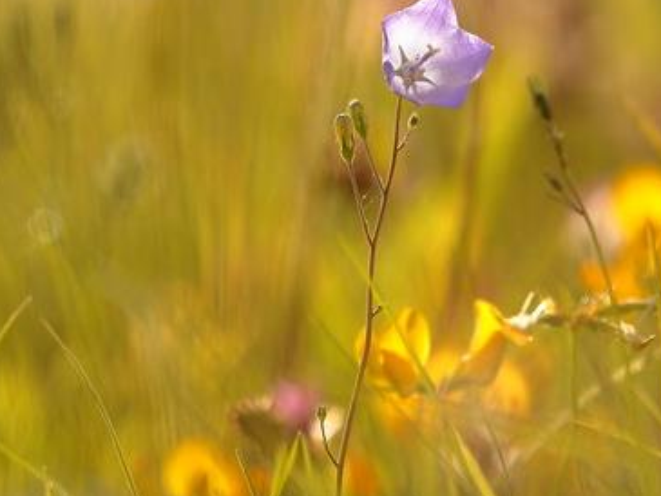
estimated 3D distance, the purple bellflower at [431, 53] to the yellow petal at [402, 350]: 5.7 centimetres.
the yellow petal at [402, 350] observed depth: 48.7 centimetres.
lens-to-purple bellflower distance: 47.2 centimetres.
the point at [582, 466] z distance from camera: 48.7 centimetres.
